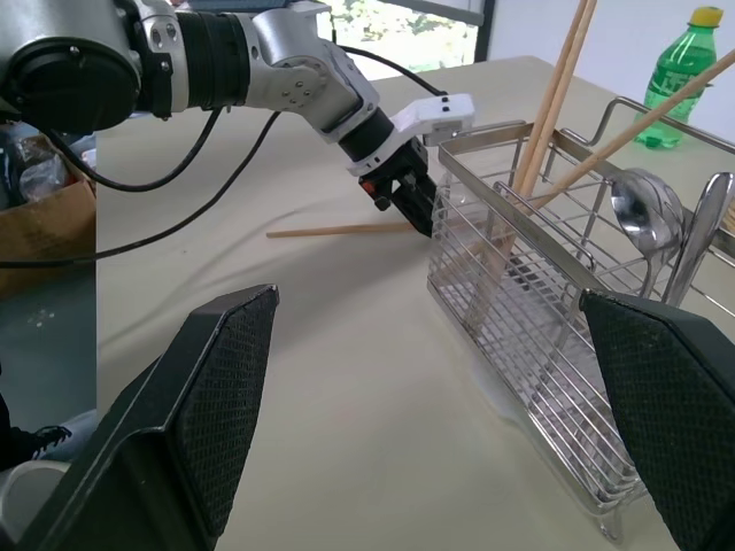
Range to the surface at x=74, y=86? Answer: 233 millimetres
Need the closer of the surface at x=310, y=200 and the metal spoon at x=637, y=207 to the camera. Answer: the metal spoon at x=637, y=207
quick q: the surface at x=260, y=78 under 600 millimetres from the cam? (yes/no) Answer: yes
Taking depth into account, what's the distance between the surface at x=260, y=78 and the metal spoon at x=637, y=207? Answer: 236 millimetres
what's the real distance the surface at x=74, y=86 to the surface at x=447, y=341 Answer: 281 millimetres
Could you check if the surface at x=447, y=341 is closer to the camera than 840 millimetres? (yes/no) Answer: yes
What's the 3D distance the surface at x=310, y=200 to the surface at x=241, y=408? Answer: 420 millimetres
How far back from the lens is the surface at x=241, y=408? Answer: 78 millimetres
